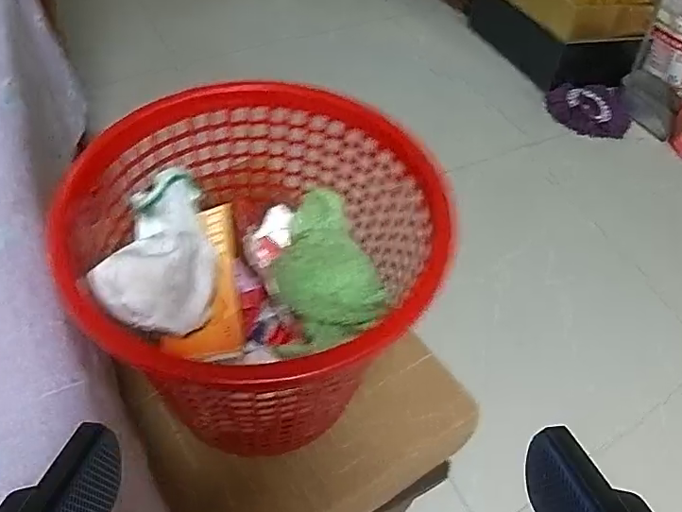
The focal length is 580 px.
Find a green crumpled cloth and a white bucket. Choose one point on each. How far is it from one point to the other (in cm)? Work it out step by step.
Green crumpled cloth: pixel (328, 276), depth ≈ 33.6 cm
White bucket: pixel (679, 38), depth ≈ 162.3 cm
Gap in the image plane ≈ 147.9 cm
Depth gap = 162.3 - 33.6 = 128.7 cm
Straight-line distance = √(gap in the image plane² + depth gap²) = √(147.9² + 128.7²) = 196.1 cm
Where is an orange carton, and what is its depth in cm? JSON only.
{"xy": [226, 295], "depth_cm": 32.7}
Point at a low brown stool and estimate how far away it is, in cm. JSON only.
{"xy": [408, 411], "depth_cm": 41.2}
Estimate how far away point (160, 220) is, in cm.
31.8
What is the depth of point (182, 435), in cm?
38.3
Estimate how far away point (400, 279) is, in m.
0.331
